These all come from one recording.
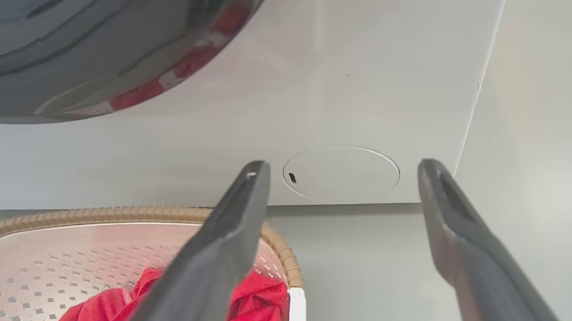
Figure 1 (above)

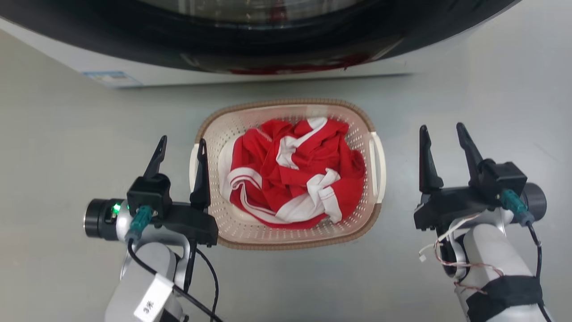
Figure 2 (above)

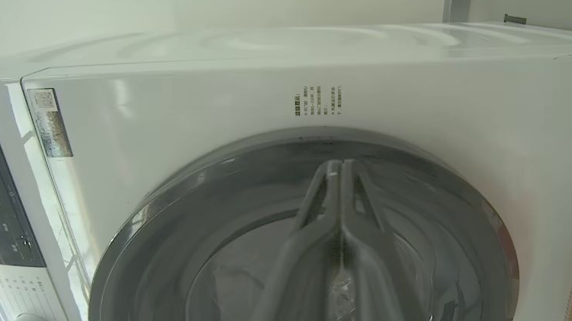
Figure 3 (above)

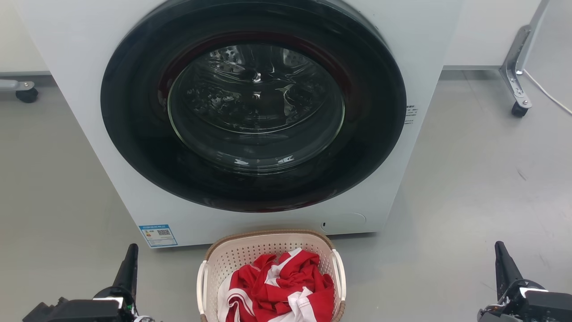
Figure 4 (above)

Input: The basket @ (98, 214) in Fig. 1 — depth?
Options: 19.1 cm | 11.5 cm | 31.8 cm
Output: 31.8 cm
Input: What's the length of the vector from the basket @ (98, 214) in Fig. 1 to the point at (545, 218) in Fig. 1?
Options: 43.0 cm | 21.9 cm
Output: 43.0 cm
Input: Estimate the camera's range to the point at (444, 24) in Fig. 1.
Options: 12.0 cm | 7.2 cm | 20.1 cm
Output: 20.1 cm
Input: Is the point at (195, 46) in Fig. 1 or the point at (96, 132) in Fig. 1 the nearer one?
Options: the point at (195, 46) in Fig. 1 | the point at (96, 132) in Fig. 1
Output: the point at (195, 46) in Fig. 1
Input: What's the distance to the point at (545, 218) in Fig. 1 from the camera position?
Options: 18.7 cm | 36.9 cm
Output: 36.9 cm
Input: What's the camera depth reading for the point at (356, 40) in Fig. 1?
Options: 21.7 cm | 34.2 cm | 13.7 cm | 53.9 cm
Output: 21.7 cm
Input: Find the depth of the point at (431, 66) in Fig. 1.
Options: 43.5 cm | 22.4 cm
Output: 22.4 cm
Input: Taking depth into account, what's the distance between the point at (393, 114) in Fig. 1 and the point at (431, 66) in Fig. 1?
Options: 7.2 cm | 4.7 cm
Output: 4.7 cm
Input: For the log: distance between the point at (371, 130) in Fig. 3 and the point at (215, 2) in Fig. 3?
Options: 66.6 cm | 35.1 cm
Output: 66.6 cm
